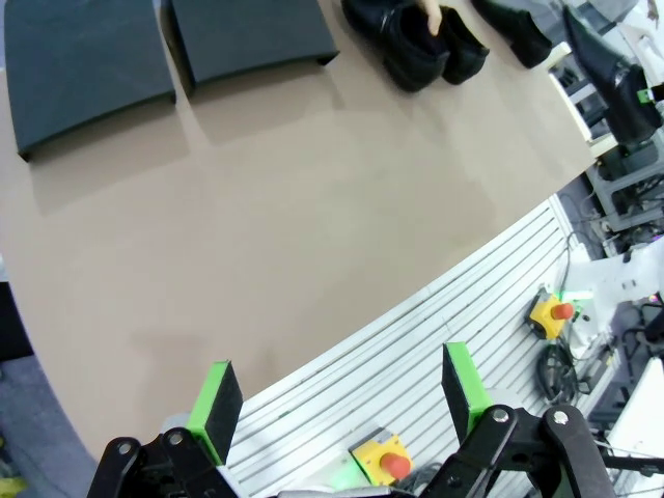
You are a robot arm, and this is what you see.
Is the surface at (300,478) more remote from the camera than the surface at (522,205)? no
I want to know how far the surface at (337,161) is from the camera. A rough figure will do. 53 centimeters
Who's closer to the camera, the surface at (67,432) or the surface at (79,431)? the surface at (79,431)
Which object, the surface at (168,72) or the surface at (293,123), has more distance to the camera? the surface at (293,123)
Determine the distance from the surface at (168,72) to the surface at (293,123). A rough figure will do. 19 centimeters
